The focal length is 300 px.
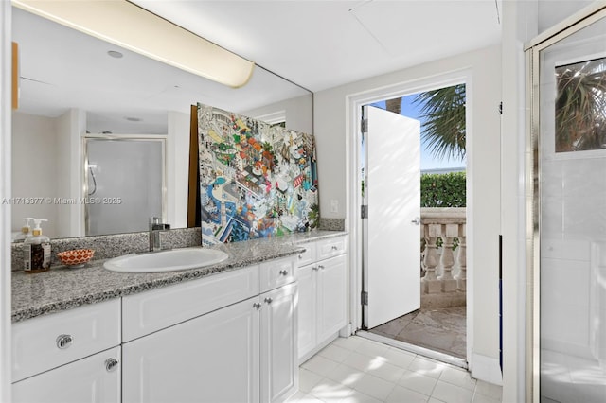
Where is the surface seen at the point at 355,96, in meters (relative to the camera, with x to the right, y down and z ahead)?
(0.47, -0.94, 2.63)

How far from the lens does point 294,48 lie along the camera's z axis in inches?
79.7

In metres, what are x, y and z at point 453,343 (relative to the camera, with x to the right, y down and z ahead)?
(1.23, 1.17, 2.43)

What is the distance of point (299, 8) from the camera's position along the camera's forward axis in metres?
1.60

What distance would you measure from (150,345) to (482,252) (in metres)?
2.06

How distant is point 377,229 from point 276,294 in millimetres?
1434

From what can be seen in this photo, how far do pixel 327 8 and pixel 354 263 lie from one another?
193cm

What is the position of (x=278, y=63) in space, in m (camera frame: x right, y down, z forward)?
(-0.18, -1.05, 2.25)

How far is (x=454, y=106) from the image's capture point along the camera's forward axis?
10.7 feet

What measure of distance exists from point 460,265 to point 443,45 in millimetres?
2297

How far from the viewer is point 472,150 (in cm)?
209

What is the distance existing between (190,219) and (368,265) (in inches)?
63.2

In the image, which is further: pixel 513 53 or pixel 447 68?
pixel 447 68

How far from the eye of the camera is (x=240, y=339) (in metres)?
1.40

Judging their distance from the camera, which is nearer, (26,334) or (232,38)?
(26,334)

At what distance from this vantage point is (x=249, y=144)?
2.18 meters

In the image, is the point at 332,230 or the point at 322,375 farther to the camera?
the point at 332,230

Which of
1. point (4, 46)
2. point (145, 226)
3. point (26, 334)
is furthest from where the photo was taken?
point (145, 226)

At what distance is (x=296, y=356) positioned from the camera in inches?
68.5

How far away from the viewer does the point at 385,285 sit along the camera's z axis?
9.20 feet

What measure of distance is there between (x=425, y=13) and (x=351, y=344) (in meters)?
2.39

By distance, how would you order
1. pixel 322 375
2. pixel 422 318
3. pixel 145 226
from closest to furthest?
pixel 145 226 → pixel 322 375 → pixel 422 318

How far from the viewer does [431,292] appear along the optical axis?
3262 mm
